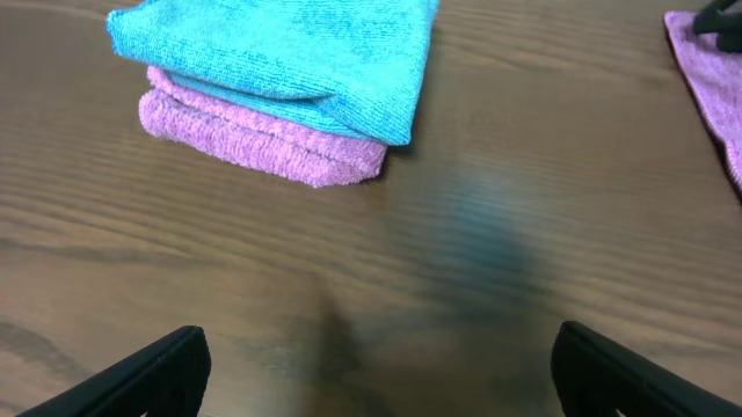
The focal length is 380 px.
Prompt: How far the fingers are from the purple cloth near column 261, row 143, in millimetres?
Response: 153 millimetres

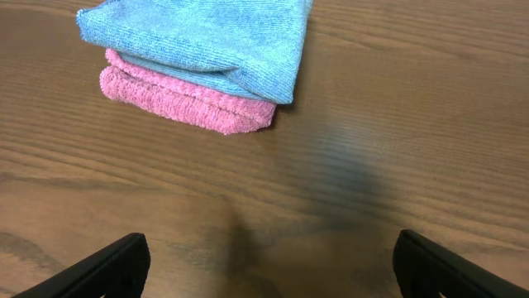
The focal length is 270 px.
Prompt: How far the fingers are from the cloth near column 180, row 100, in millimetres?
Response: 156 millimetres

